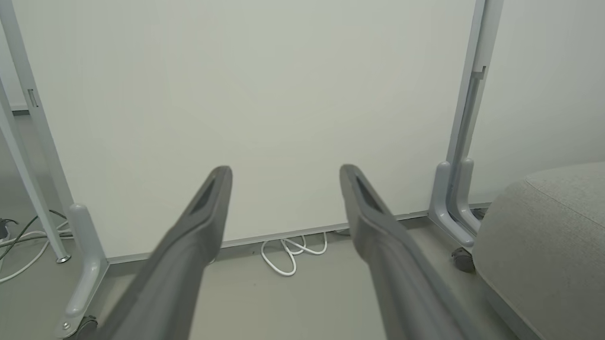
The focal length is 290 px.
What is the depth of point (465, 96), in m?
0.771
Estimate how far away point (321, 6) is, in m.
0.613
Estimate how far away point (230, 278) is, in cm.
77.5
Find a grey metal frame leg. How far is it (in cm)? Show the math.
Location: (80, 223)
Edge pixels: (78, 327), (90, 215)
Apparent span = sqrt((90 - 78)^2 + (327 - 215)^2) = 113 px
Real span: about 24.3 cm
Depth = focal length * real span / apparent span = 290 * 24.3 / 113 = 62.4 cm
